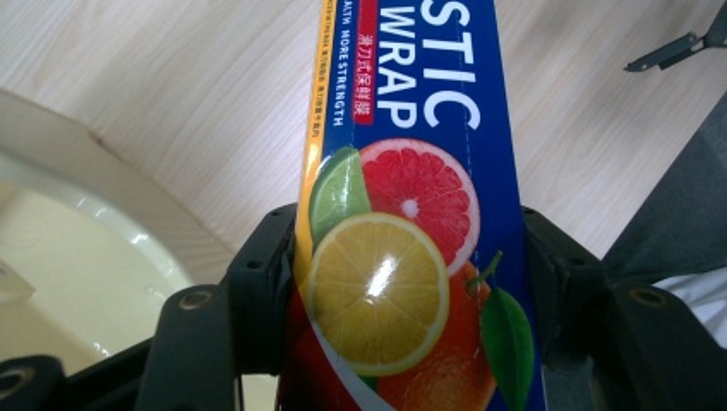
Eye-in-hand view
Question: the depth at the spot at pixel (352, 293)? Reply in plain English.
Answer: I'd say 0.081 meters.

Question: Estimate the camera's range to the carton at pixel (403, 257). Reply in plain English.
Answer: Close to 0.083 meters.

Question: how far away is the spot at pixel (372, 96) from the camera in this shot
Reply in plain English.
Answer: Depth: 0.099 meters.

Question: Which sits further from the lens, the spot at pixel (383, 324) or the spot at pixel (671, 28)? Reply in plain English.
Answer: The spot at pixel (671, 28) is the more distant one.

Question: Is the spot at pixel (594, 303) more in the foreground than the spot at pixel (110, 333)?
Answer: Yes.

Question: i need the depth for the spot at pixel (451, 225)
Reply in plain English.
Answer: About 0.087 meters.

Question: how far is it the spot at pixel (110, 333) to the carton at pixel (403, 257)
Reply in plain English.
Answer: Close to 0.330 meters.

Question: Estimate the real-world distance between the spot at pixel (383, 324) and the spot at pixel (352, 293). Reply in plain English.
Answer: Approximately 0.009 meters.

